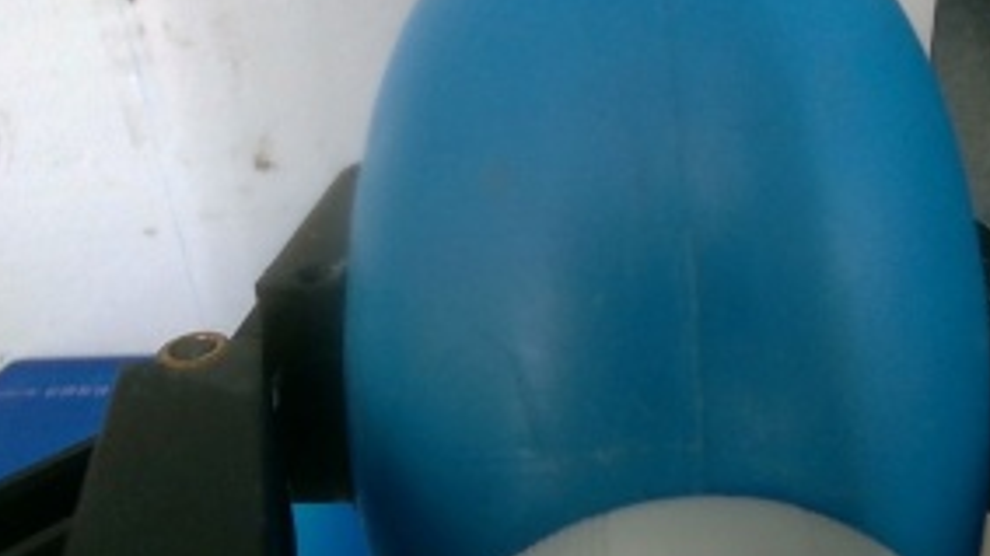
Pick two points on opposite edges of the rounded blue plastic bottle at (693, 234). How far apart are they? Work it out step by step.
Real size ≈ 5.8 cm
Opposite edges: (353, 237), (973, 232)
Size in the image = sqrt((973 - 353)^2 + (237 - 232)^2) = 620 px
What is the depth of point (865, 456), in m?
0.06
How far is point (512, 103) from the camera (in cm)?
6.9
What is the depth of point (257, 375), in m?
0.07
